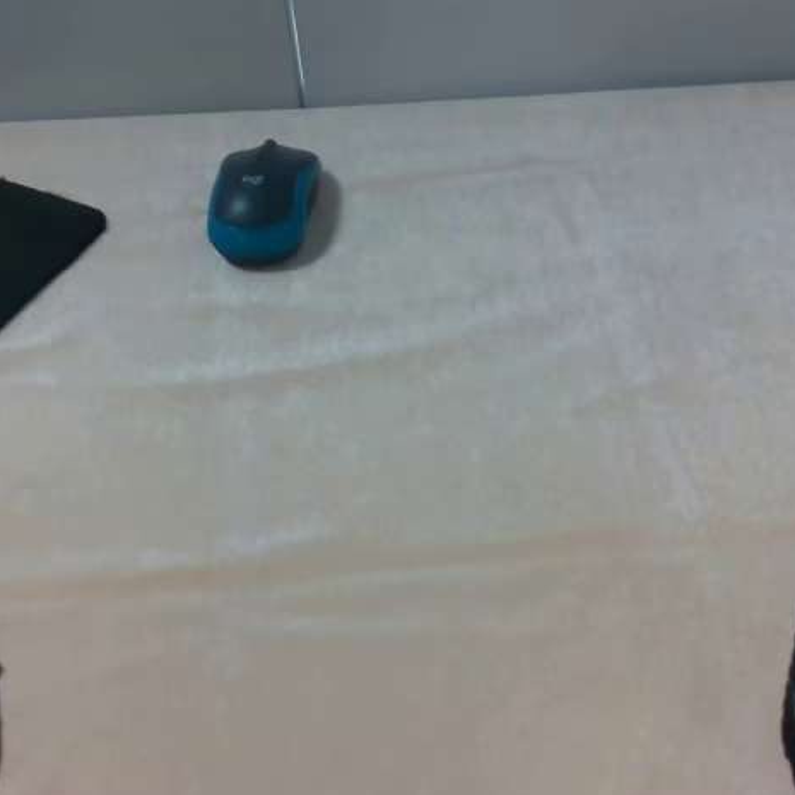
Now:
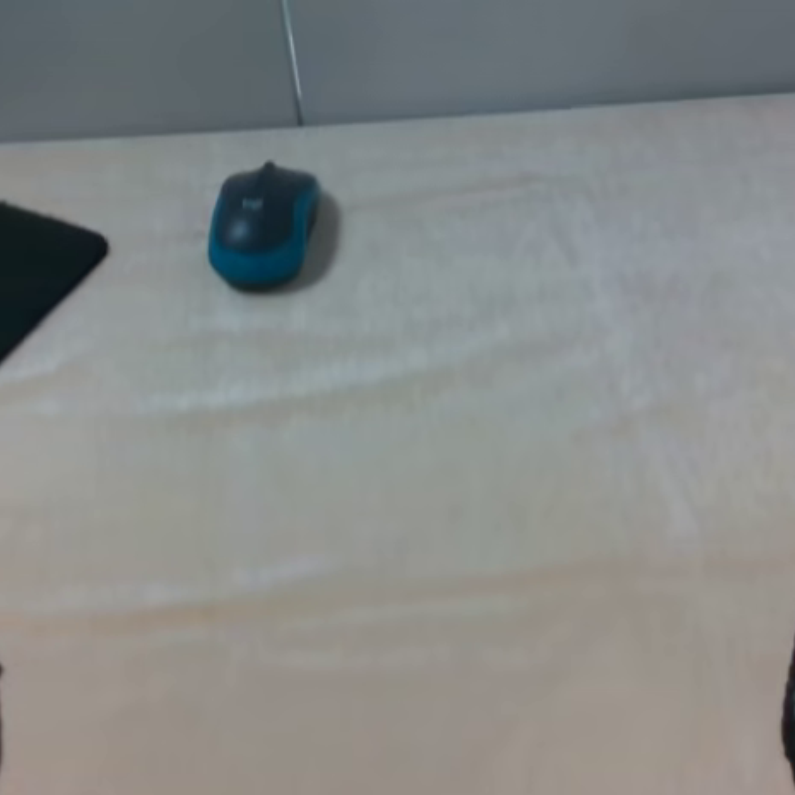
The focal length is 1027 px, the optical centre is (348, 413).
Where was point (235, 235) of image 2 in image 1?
[234, 212]
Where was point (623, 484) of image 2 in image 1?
[624, 459]
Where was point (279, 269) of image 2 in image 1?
[278, 245]
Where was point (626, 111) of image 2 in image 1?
[629, 98]
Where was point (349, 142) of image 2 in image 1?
[351, 124]
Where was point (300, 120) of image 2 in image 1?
[301, 102]
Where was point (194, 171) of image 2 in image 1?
[194, 151]
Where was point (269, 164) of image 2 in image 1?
[269, 143]
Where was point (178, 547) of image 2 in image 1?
[173, 516]
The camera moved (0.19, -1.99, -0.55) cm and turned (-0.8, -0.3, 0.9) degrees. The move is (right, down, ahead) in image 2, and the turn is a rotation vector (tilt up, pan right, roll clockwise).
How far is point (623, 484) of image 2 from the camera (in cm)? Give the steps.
In image 1: (624, 459)
Lens distortion: small
Without the rotation = (624, 459) rotated by (0.8, 0.3, -0.9) degrees = (630, 440)
Disparity in y = 440 - 484 = -44 px
Pixels from centre = 440 - 413 = 27 px
Depth = (focal length * move down - pixels from centre * move ahead) / disparity = (1027 * (-1.99) - 27 * (-0.55)) / (-44) = (-2043.73 - (-14.85)) / (-44) = -2028.88 / (-44) = 46.1 cm
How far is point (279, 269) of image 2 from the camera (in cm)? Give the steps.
In image 1: (278, 245)
Lens distortion: small
Without the rotation = (278, 245) rotated by (0.8, 0.3, -0.9) degrees = (280, 231)
Disparity in y = 231 - 269 = -38 px
Pixels from centre = 231 - 413 = -182 px
Depth = (focal length * move down - pixels from centre * move ahead) / disparity = (1027 * (-1.99) - (-182) * (-0.55)) / (-38) = (-2043.73 - 100.1) / (-38) = -2143.83 / (-38) = 56.4 cm
